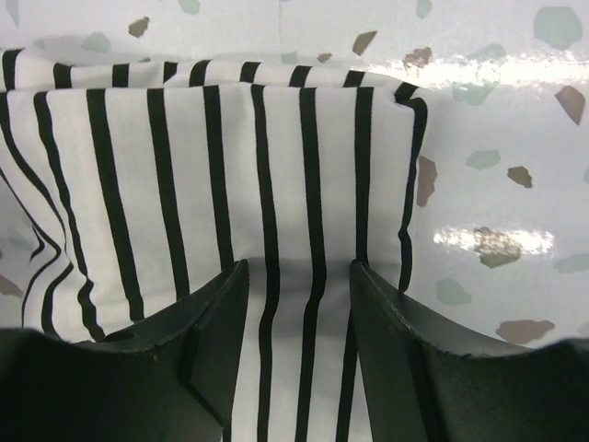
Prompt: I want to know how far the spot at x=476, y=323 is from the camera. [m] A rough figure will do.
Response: 0.15 m.

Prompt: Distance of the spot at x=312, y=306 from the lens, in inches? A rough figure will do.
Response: It's about 6 in away.

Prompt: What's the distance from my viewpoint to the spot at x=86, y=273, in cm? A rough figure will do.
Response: Close to 15 cm.

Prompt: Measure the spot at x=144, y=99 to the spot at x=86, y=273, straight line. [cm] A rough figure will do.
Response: Roughly 8 cm.

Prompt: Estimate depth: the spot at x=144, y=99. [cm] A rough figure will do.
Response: It's about 13 cm away.

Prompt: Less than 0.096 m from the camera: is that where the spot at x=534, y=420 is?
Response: Yes.

